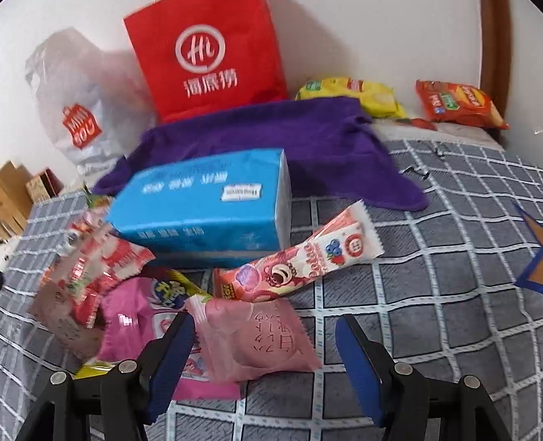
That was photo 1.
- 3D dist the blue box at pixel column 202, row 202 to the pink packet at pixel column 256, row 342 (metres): 0.104
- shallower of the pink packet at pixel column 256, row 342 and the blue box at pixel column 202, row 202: pink packet
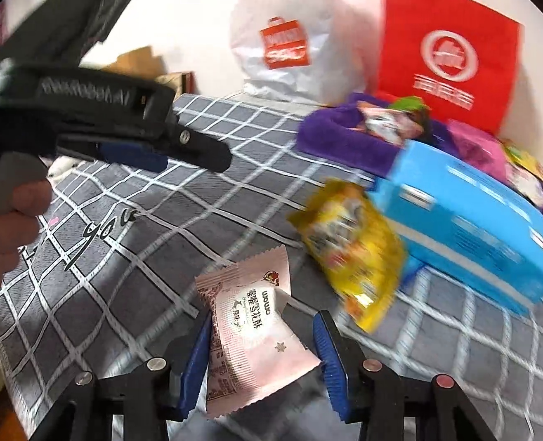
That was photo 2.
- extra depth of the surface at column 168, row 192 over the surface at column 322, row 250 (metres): 0.076
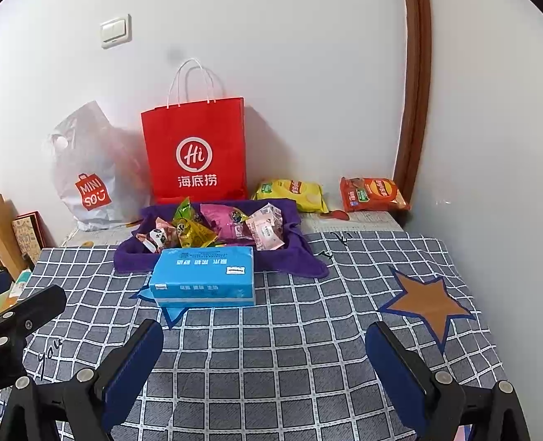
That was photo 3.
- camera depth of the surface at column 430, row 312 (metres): 0.357
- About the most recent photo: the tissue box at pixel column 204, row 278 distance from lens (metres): 0.364
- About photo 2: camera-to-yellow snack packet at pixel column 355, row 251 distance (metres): 0.141
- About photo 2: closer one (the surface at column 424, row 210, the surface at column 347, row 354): surface at column 347, row 354
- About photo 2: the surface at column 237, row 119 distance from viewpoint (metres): 0.324
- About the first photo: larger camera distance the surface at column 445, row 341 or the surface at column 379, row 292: surface at column 379, row 292
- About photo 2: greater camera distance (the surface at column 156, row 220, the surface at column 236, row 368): surface at column 156, row 220
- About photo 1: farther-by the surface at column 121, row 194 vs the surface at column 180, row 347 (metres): 0.129
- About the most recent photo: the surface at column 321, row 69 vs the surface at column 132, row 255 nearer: surface at column 132, row 255
